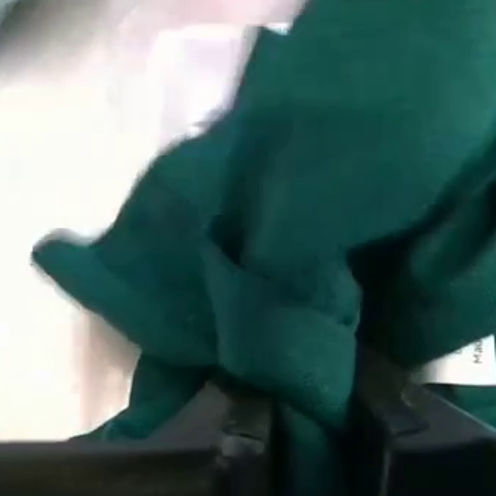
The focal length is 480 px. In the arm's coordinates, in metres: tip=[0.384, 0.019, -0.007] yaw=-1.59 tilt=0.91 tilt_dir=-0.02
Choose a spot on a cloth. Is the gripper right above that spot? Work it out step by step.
Cloth: at (399, 191)
Where the gripper would land: (299, 339)
Gap right in the image ~ 0.014 m
Gap up in the image ~ 0.012 m
Image right, in the arm's axes = (cos(yaw), sin(yaw)) = (cos(-1.59), sin(-1.59)) = (-0.019, -1.000)
Image up, in the arm's axes = (-sin(yaw), cos(yaw)) = (1.000, -0.019)
Move = gap right * image right + gap up * image up = 0.014 * (-0.019, -1.000) + 0.012 * (1.000, -0.019) = (0.012, -0.014) m
Goal = tip + move = (0.384, 0.019) + (0.012, -0.014) = (0.396, 0.005) m
Length of the move = sqrt(0.012**2 + (-0.014)**2) = 0.018 m
Lined up (within 0.02 m)? 0.018 < 0.02, so yes
